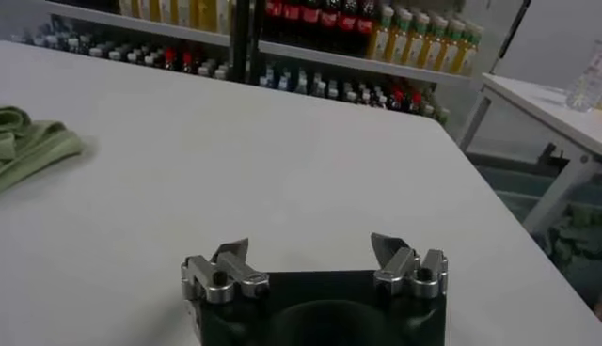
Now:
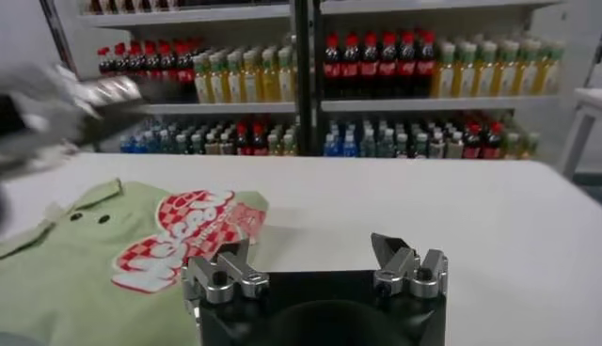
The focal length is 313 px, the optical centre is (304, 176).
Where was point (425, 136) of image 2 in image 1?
[354, 95]
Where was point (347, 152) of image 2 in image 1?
hidden
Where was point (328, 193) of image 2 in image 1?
[243, 115]
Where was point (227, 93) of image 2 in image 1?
[155, 10]
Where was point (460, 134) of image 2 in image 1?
[385, 99]
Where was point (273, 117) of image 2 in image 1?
[206, 49]
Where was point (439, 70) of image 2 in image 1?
[376, 31]
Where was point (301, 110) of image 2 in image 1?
[236, 45]
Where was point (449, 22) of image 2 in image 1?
out of view
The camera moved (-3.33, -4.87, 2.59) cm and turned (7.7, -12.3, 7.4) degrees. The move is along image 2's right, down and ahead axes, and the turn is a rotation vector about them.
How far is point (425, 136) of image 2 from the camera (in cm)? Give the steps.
Same point in image 1: (354, 95)
Lens distortion: small
Corrected for the turn = (354, 95) rotated by (-7.7, 12.3, -7.4) degrees = (415, 125)
Parallax in y = 125 - 136 = -11 px
Pixels from centre = 125 - 176 = -51 px
Depth = (focal length * move down - pixels from centre * move ahead) / parallax = (313 * (-4.87) - (-51) * 2.59) / (-11) = (-1524.31 - (-132.09)) / (-11) = -1392.22 / (-11) = 126.6 cm
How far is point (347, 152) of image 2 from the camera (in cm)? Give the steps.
Same point in image 1: hidden, so can't triangulate
Depth ~ 132.8 cm
